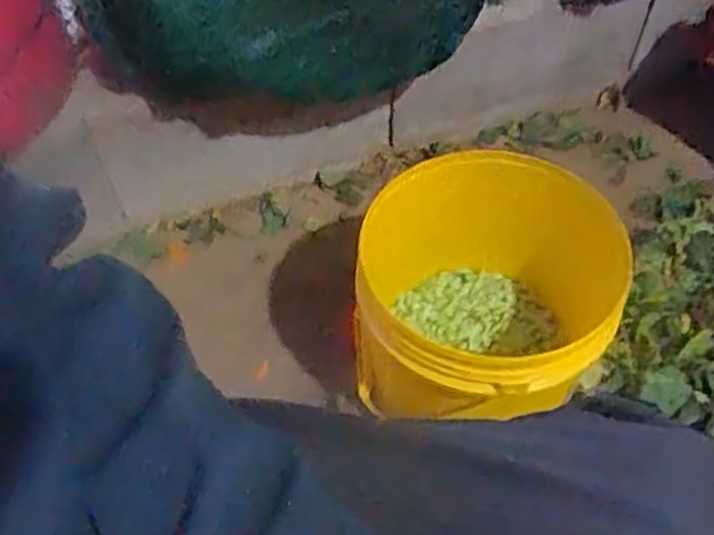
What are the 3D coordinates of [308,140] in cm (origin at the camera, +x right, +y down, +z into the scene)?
(-7.3, -19.2, 116.9)

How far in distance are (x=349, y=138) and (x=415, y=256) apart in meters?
0.32

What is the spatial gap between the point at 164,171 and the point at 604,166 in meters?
0.67

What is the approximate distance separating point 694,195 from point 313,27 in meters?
0.61

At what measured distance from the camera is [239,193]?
1.14 meters

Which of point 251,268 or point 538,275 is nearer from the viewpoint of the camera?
point 538,275

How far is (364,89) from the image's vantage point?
42.01 inches

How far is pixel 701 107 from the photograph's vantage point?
1.09m

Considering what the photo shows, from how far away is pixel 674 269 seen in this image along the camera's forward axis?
1.00m

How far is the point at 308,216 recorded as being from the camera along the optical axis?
1116 mm

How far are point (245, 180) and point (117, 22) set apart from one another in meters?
0.27

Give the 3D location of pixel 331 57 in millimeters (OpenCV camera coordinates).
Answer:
(-33, -277, 1030)

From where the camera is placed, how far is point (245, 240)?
44.54 inches

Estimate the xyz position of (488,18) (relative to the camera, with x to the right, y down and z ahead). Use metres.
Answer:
(0.197, -0.369, 1.152)

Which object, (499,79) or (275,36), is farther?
(499,79)

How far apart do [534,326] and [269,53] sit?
0.51 metres

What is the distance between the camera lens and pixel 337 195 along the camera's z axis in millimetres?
1138

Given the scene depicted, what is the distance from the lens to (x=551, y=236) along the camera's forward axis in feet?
2.77

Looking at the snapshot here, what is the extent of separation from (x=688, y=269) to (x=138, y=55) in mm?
794

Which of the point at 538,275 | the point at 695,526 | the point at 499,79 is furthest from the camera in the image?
the point at 499,79

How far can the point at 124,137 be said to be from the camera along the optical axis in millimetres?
1107

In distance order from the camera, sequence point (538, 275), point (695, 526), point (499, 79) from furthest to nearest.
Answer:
point (499, 79) > point (538, 275) > point (695, 526)

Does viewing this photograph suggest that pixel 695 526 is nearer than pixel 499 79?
Yes
